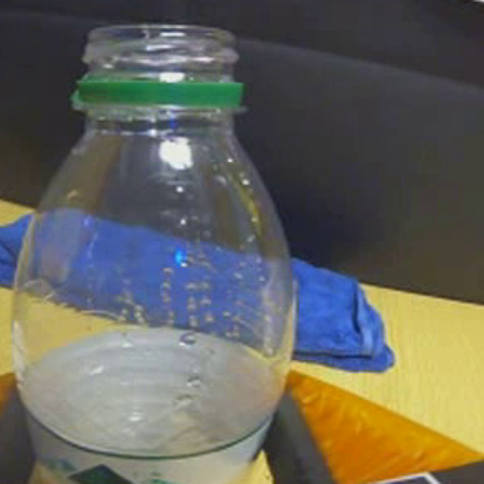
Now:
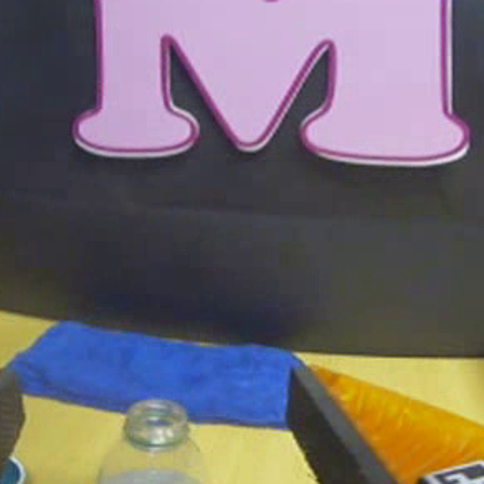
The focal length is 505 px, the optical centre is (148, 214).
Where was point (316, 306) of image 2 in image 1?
[390, 216]
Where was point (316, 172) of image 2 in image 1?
[423, 12]
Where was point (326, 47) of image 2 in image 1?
out of view
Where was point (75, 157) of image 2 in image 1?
out of view
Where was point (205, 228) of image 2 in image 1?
[278, 74]
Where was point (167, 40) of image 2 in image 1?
out of view
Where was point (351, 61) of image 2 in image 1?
out of view
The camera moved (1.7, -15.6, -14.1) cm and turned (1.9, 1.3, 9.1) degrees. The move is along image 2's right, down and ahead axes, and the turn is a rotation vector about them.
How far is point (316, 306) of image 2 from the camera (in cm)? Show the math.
Match in image 1: (390, 216)
Lens distortion: too large to triangulate
Depth ≈ 57.4 cm
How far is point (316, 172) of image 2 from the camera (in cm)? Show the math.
Match in image 1: (423, 12)
Lens distortion: too large to triangulate
Depth ≈ 48.7 cm
